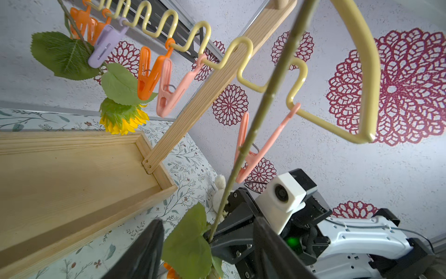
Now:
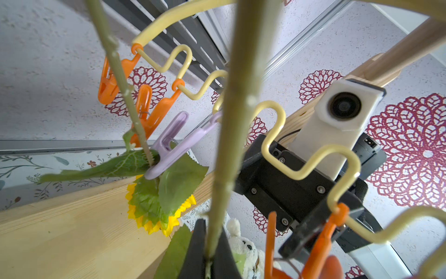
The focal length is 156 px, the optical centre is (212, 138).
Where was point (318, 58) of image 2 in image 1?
[284, 20]
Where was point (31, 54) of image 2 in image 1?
[30, 30]
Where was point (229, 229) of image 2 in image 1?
[216, 184]
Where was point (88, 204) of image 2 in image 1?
[85, 147]
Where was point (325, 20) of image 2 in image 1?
out of view
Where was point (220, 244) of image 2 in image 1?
on the gripper
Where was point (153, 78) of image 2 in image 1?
[129, 51]
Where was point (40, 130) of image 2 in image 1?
[46, 97]
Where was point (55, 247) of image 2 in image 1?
[61, 167]
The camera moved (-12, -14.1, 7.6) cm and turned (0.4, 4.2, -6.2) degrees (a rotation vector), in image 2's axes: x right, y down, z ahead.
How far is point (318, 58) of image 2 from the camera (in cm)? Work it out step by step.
Match in image 1: (284, 20)
Lens distortion: small, but non-square pixels can throw off triangulation
Estimated depth ≈ 65.2 cm
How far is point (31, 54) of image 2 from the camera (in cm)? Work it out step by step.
Match in image 1: (30, 30)
Lens distortion: small, but non-square pixels can throw off triangulation
Estimated depth ≈ 22.9 cm
